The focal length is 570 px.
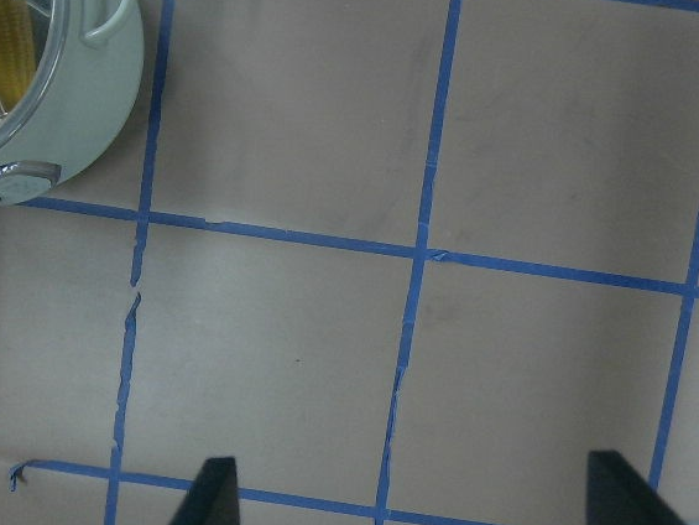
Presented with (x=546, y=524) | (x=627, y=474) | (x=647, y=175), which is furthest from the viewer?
(x=546, y=524)

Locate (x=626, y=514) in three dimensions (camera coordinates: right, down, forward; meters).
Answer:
(0.059, 0.054, 0.121)

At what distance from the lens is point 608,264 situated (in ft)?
1.601

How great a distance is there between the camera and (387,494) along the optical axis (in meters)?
0.517

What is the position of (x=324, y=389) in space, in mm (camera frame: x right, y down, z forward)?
(-22, 113, 511)

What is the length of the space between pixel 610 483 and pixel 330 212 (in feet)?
1.267

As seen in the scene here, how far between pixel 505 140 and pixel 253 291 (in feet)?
0.831

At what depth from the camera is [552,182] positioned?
1.590 feet

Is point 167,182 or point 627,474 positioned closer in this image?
point 627,474

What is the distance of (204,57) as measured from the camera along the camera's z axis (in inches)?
19.29

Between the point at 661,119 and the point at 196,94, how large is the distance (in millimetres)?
394

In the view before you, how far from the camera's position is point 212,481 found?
0.435 ft

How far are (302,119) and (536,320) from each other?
26.6 centimetres

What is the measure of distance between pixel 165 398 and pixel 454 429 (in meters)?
0.260

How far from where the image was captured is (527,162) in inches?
19.06

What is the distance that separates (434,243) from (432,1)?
201mm

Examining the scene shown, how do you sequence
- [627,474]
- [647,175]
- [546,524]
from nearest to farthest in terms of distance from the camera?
1. [627,474]
2. [647,175]
3. [546,524]

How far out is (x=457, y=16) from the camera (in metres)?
0.476

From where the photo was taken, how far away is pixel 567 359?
49.7 cm

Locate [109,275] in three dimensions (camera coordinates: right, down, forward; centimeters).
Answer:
(-21.1, 1.1, 51.2)

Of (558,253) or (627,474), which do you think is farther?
(558,253)

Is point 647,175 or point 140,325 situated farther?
point 140,325

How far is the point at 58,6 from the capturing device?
35.9 centimetres
